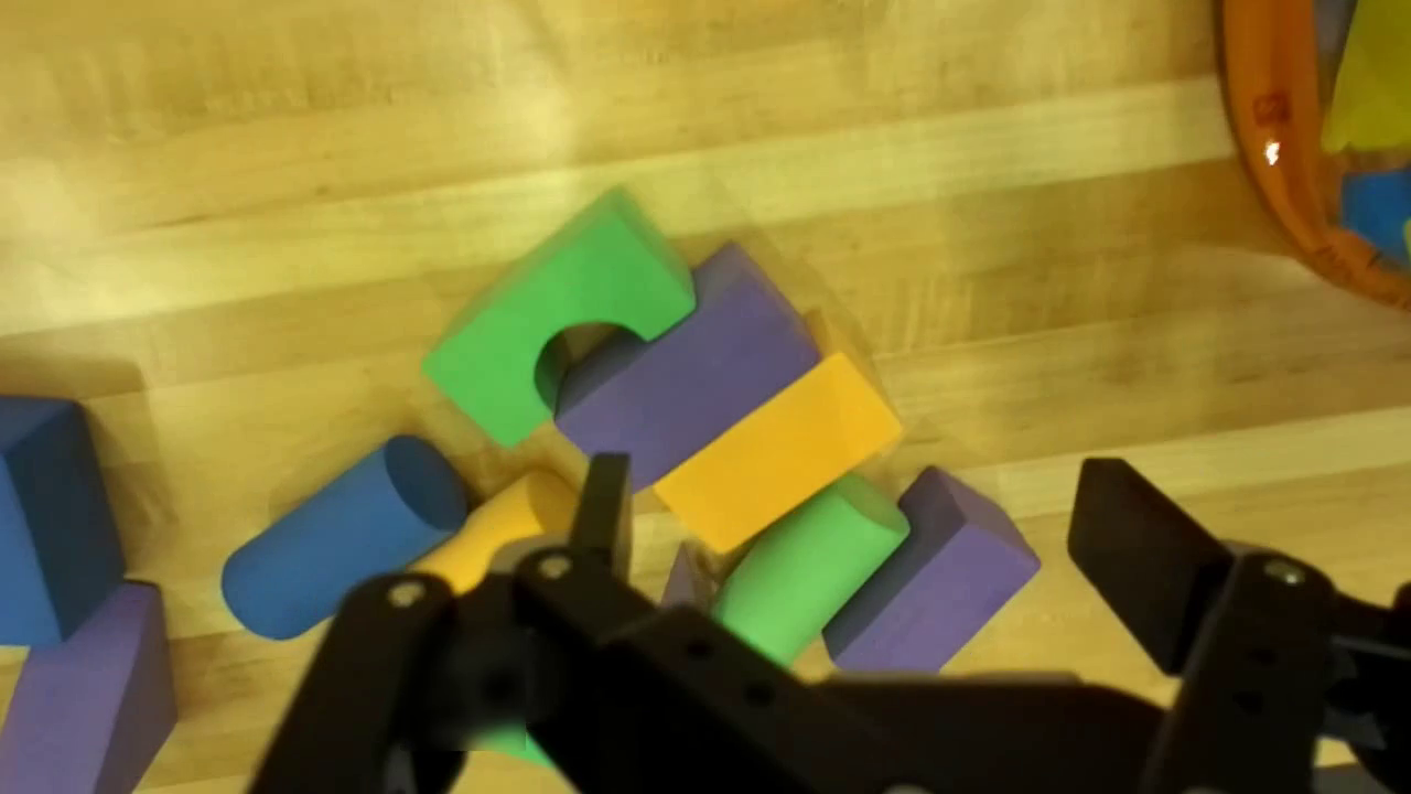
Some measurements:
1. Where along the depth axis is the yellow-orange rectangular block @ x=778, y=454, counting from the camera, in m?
0.246m
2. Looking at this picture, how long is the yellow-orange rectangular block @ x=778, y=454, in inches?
2.9in
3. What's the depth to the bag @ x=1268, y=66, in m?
0.227m
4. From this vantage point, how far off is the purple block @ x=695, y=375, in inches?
9.3in
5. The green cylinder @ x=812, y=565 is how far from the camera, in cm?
26.3cm
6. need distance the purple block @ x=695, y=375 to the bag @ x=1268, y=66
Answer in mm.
183mm
